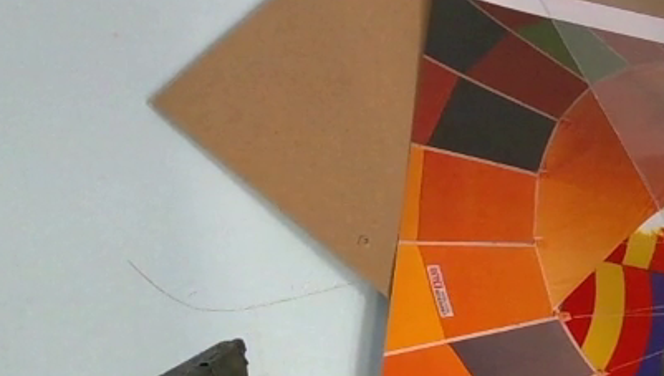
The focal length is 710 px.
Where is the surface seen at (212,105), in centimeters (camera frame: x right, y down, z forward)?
(-5.2, -3.7, 34.4)

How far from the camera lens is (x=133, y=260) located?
314 mm

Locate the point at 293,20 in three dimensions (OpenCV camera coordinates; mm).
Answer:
(-16, -80, 367)

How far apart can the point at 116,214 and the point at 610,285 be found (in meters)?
0.223

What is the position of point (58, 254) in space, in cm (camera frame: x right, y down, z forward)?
(-10.9, 2.8, 31.2)

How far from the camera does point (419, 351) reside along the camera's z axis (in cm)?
30.3

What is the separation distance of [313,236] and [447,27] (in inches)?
5.23

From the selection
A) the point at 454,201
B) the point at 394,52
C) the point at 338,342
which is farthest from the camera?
the point at 394,52

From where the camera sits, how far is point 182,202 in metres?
0.326

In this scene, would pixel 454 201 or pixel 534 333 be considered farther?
pixel 454 201

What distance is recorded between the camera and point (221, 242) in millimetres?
320

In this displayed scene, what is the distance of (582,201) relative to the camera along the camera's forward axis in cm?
33.8

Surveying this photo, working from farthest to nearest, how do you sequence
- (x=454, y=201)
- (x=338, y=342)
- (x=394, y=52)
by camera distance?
(x=394, y=52) > (x=454, y=201) > (x=338, y=342)

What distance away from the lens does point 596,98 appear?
36.4 centimetres

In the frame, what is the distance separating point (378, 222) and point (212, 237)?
0.238 feet

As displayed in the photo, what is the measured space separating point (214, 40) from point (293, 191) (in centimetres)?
8.4

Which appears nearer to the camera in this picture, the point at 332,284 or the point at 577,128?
the point at 332,284

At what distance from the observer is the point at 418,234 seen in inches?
12.84

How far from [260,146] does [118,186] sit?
0.205ft

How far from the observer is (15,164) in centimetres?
32.6

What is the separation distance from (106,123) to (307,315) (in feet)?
0.399

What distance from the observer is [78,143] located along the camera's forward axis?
1.090ft

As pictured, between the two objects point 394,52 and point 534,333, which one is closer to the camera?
point 534,333
